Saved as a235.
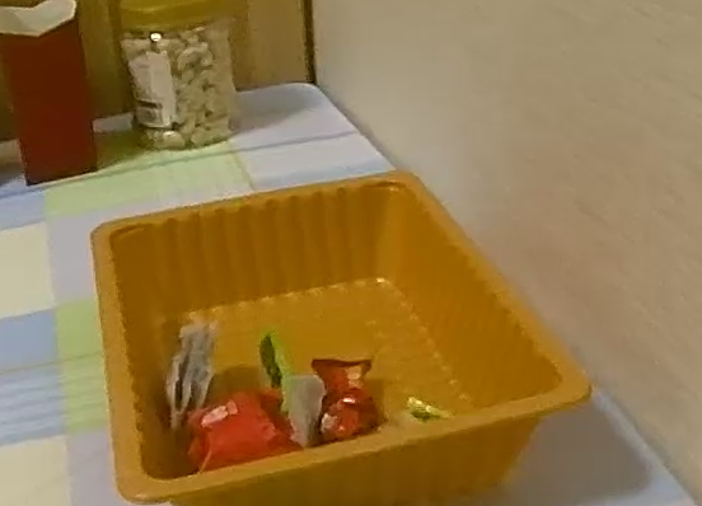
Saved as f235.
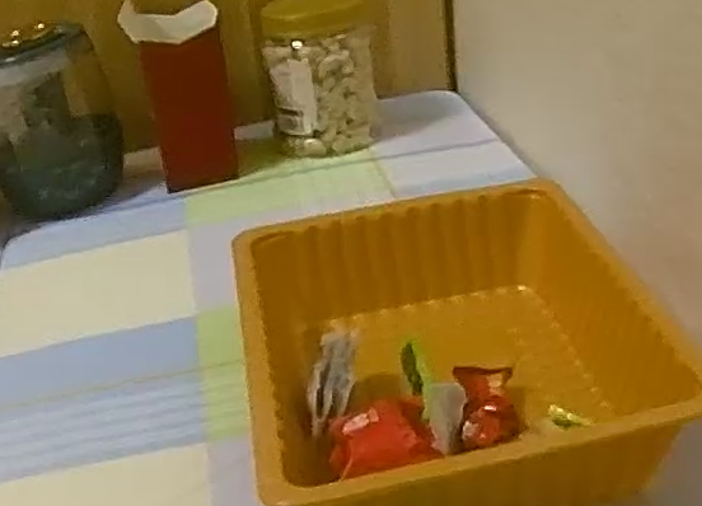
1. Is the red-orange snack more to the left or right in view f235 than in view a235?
Right
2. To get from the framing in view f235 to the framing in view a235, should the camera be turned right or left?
Right
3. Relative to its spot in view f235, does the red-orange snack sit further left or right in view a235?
Left
